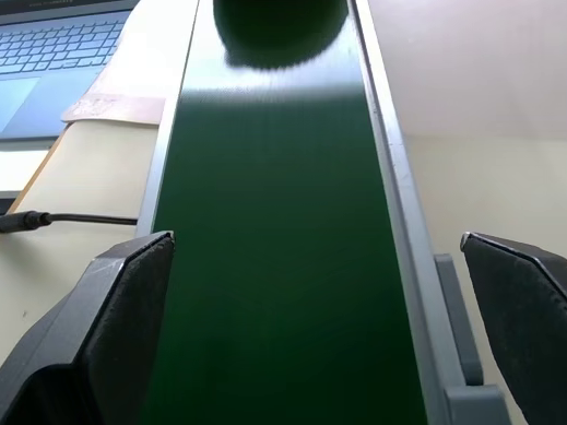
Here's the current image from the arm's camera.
camera depth of point <428, 90> = 26.0 centimeters
greater camera distance (point <519, 365>, point <538, 2>) = point <538, 2>
point <1, 291> or point <405, 191> farther away = point <1, 291>
depth excess of point <403, 392> over point <524, 399> = 3.2 centimeters
Euclidean point <524, 399>–point <519, 365> = 0.6 centimeters
point <428, 90> to point <403, 392> straight line = 20.2 centimeters
direct distance point <1, 291>–point <538, 2> = 37.5 centimeters
